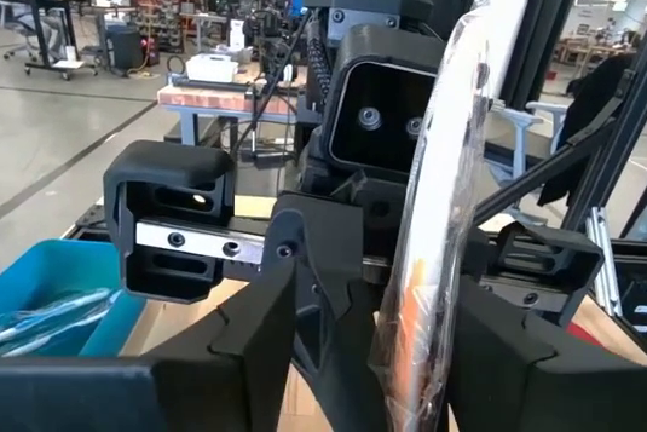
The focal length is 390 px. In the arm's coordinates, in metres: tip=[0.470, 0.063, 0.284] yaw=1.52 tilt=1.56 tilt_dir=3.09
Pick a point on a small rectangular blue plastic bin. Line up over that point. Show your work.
Small rectangular blue plastic bin: at (64, 268)
Where the gripper would land: (357, 307)
Gap right in the image ≈ -0.294 m
Gap up in the image ≈ 0.290 m
Image right, in the arm's axes = (cos(yaw), sin(yaw)) = (cos(1.52), sin(1.52)) = (0.051, 0.999)
Image up, in the arm's axes = (-sin(yaw), cos(yaw)) = (-0.999, 0.051)
Move = gap right × image right + gap up × image up = -0.294 × (0.051, 0.999) + 0.290 × (-0.999, 0.051) = (-0.305, -0.279) m
New position = tip + move = (0.470, 0.063) + (-0.305, -0.279) = (0.165, -0.216) m
Length of the move = √((-0.305)² + (-0.279)²) = 0.413 m
Lined up before the move (within 0.02 m)? 0.413 ≥ 0.02, so no
